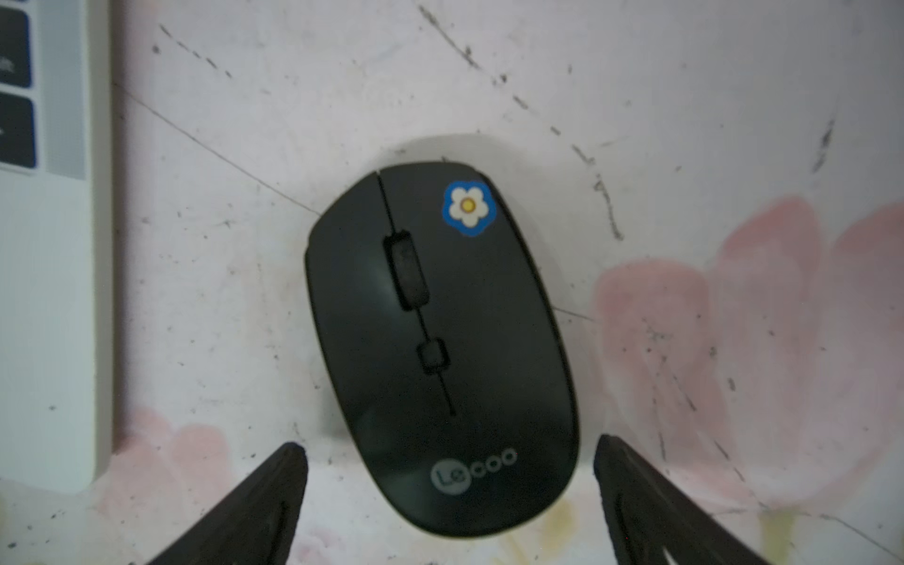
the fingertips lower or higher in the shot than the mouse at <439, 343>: lower
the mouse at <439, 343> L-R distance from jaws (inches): left: 0.1
